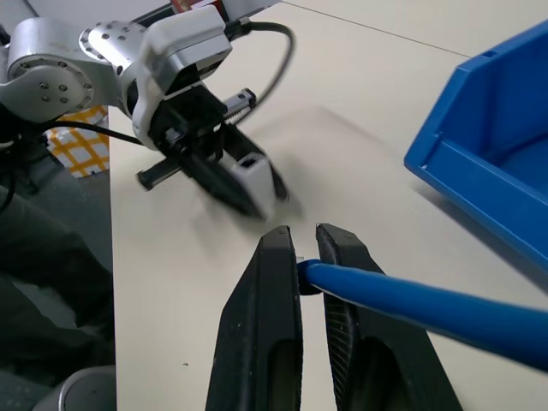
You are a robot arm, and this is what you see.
**What's the depth of the coupler near (251, 180) in this frame in m? Answer in a sentence.**
The coupler near (251, 180) is at a depth of 0.22 meters.

**I want the depth gap: how far behind pixel (276, 248) is pixel (172, 74) in m? Answer in a sentence.**
The difference in camera distance, pixel (172, 74) minus pixel (276, 248), is 0.11 meters.

**Estimate the distance that separates pixel (276, 248) and the coupler near (251, 180). In m, please. Answer in a sentence.**
In the real scene, pixel (276, 248) and the coupler near (251, 180) are separated by 0.14 meters, point to point.

**Need depth of pixel (449, 132) from the camera. In m, please. Answer in a sentence.**
Along the camera's viewing axis, pixel (449, 132) is 0.20 meters out.

**Which has more distance from the camera: pixel (34, 218) or pixel (211, 174)? Answer in a sentence.**
In this photo, of pixel (211, 174) and pixel (34, 218), the more distant one is pixel (34, 218).

**Which is the closer of the two, pixel (207, 26) or pixel (22, 41)? Answer in a sentence.**
Weighing pixel (207, 26) against pixel (22, 41) for camera distance, the nearer is pixel (207, 26).

